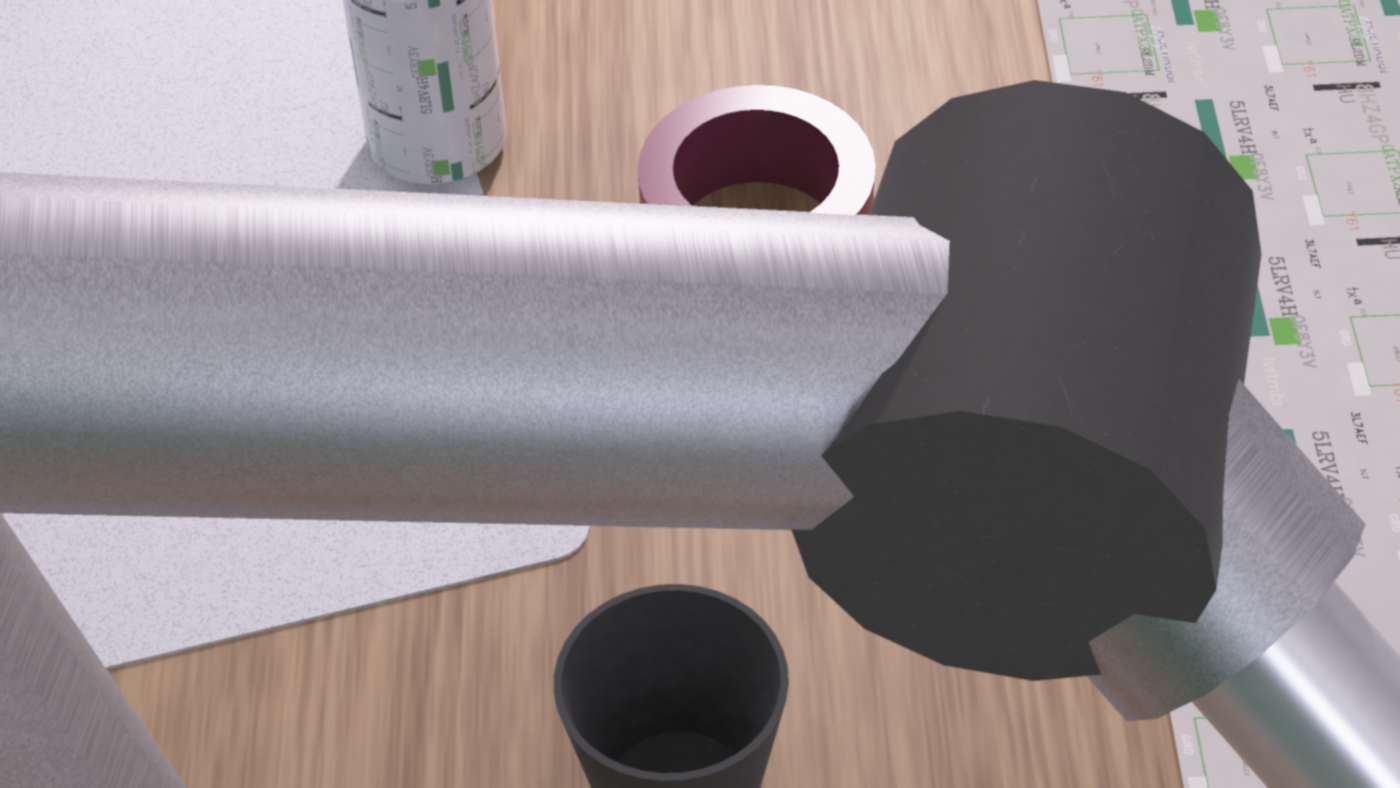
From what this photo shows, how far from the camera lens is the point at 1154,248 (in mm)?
541

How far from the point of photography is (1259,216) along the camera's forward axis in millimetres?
2240

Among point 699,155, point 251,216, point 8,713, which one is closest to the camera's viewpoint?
point 251,216

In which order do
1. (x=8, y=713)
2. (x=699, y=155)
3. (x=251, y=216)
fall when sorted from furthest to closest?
(x=699, y=155) → (x=8, y=713) → (x=251, y=216)

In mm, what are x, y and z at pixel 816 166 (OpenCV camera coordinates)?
(54, -106, 1205)

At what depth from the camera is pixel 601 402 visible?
514mm

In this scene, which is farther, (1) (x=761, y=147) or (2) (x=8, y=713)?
(1) (x=761, y=147)

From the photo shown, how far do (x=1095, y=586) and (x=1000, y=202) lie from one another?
0.273ft

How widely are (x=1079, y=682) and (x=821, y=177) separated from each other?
29.0 centimetres

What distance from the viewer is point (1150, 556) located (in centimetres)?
52.8

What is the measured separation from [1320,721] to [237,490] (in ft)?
0.772

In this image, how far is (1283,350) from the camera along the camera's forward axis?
213.9cm

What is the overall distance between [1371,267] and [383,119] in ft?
4.033

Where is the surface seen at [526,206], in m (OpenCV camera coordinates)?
(-0.036, -0.039, 0.533)

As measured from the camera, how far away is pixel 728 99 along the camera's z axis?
119.9cm

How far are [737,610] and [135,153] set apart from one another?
449mm

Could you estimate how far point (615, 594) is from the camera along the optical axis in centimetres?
107.6

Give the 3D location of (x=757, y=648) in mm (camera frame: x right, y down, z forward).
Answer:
(22, 96, 972)

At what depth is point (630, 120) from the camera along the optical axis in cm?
126.1

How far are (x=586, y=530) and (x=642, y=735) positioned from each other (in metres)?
0.109

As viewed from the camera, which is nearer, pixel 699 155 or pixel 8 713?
pixel 8 713

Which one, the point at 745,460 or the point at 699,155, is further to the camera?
the point at 699,155

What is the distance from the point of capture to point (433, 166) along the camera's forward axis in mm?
1216
